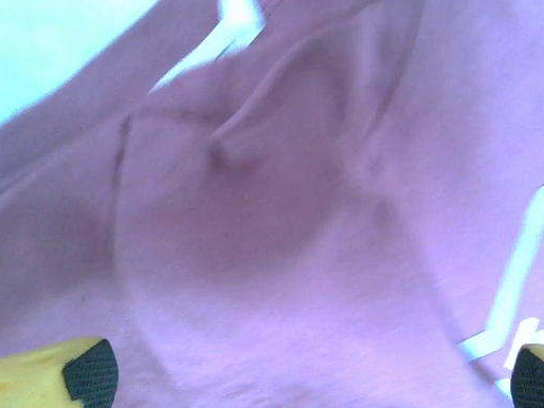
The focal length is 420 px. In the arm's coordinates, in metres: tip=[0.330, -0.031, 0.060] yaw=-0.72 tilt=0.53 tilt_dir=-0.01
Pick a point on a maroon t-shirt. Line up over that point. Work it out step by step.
Maroon t-shirt: at (315, 237)
Going straight down, the gripper lands at: (252, 295)
Offset right in the image ~ 0.023 m
Offset up in the image ~ 0.018 m
Image right, in the arm's axes = (cos(yaw), sin(yaw)) = (cos(-0.72), sin(-0.72)) = (0.752, -0.659)
Image up, in the arm's axes = (-sin(yaw), cos(yaw)) = (0.659, 0.752)
Move = offset right * image right + offset up * image up = 0.023 * (0.752, -0.659) + 0.018 * (0.659, 0.752) = (0.029, -0.002) m
Goal = tip + move = (0.330, -0.031) + (0.029, -0.002) = (0.359, -0.033) m
Distance to move = sqrt(0.029**2 + (-0.002)**2) = 0.029 m
Lined up to begin with (within 0.02 m)? 0.029 >= 0.02, so no
